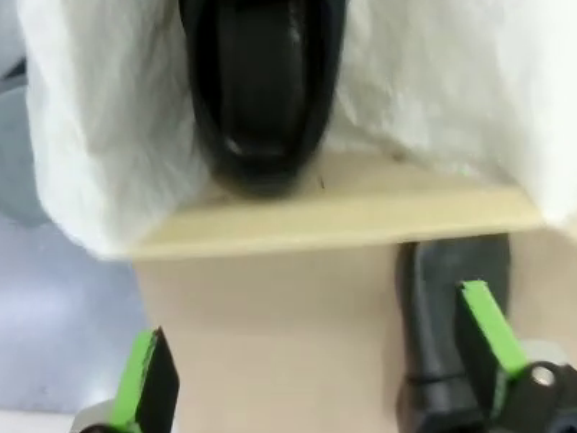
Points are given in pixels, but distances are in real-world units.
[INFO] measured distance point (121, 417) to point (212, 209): 15.6 cm
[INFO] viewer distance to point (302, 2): 20.9 cm
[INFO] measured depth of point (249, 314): 39.6 cm
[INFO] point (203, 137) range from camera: 24.1 cm
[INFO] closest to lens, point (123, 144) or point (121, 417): point (121, 417)
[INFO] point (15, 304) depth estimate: 147.8 cm
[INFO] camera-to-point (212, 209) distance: 25.1 cm
